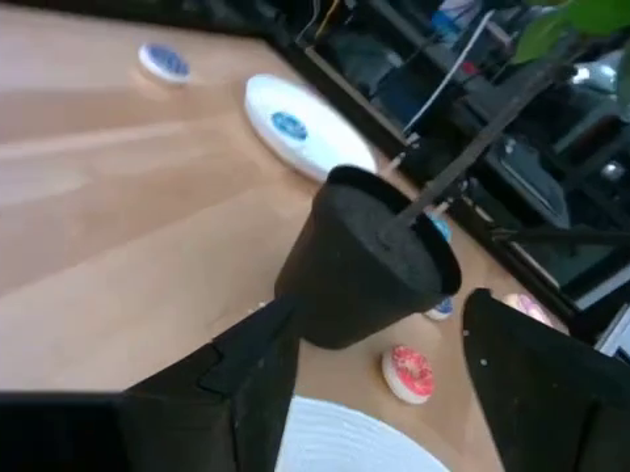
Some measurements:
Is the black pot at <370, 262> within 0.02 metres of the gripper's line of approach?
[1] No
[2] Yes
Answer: [1]
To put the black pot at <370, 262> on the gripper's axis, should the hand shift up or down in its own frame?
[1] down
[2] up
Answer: [1]
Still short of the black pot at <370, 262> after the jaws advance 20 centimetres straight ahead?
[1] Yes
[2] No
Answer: [2]
